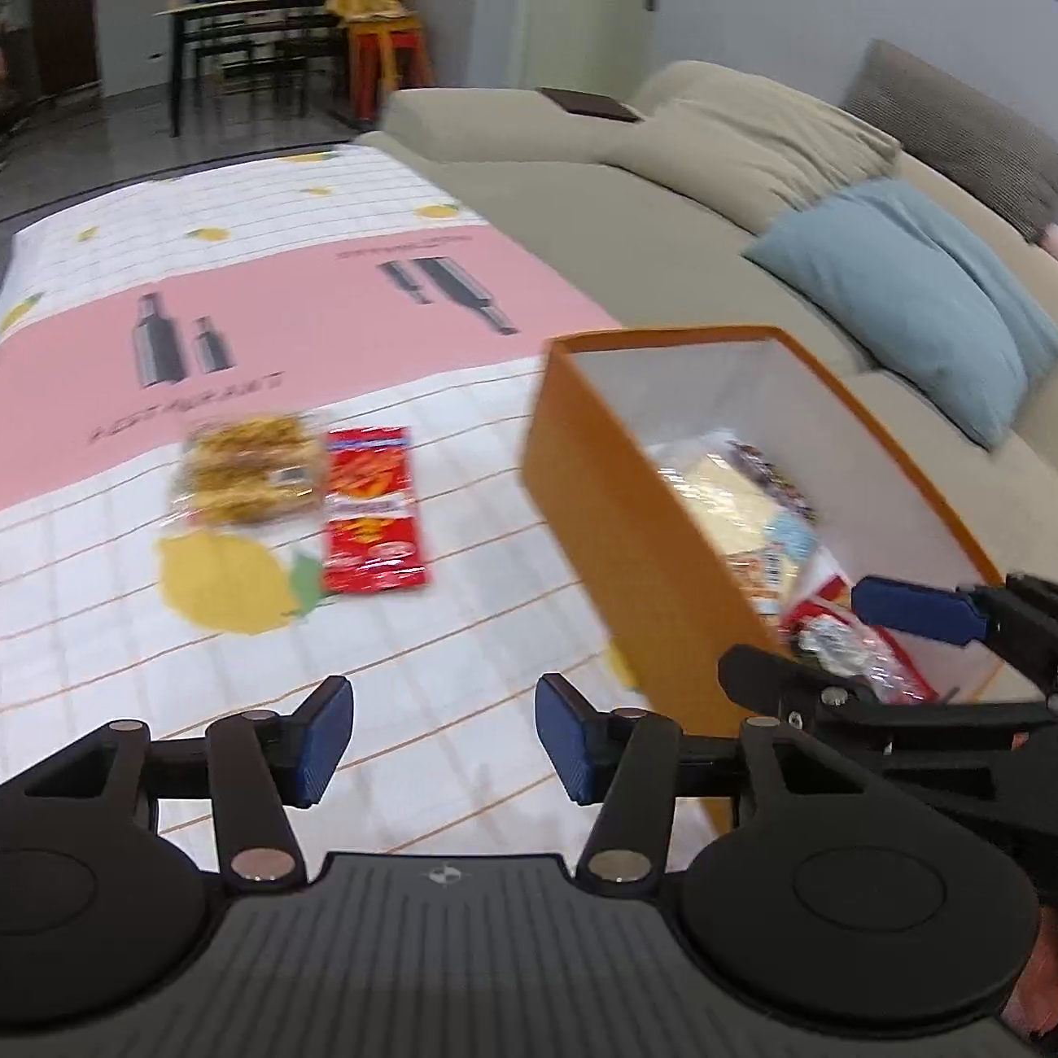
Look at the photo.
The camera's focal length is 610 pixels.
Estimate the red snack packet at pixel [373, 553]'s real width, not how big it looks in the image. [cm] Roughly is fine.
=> about 6 cm
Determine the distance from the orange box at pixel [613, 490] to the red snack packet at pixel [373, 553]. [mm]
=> about 144 mm
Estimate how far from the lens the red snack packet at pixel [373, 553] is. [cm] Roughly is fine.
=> about 36 cm
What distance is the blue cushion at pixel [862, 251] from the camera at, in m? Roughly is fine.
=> about 0.58 m
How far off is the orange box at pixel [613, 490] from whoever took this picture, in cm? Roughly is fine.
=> about 31 cm
